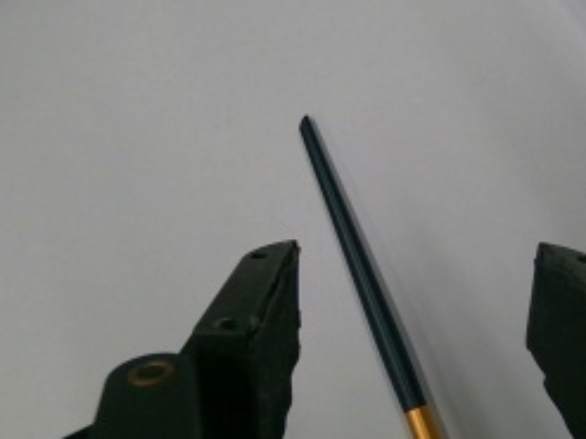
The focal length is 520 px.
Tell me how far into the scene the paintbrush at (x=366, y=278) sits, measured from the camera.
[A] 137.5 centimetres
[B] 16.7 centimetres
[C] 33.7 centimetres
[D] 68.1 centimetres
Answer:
B
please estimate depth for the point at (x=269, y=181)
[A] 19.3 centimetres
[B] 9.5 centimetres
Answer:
A
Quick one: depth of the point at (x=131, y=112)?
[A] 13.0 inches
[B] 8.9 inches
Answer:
B
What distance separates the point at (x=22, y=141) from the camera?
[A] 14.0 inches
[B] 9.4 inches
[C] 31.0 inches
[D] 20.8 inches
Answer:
B
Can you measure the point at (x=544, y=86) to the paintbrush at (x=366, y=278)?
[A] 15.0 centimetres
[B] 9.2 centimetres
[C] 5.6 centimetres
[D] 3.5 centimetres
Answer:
B
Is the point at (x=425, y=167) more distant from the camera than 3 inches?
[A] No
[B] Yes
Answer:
B
